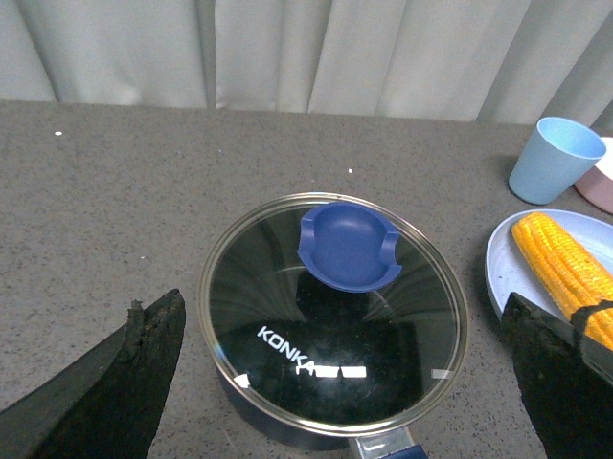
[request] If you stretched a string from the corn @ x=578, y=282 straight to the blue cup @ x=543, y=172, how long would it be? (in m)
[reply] 0.158 metres.
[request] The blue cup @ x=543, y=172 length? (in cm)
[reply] 10.3 centimetres.
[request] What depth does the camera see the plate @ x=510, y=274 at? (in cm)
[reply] 38.1 centimetres.
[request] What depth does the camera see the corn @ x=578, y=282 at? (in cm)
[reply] 33.0 centimetres.
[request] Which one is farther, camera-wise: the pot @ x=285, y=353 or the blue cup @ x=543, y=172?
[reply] The blue cup.
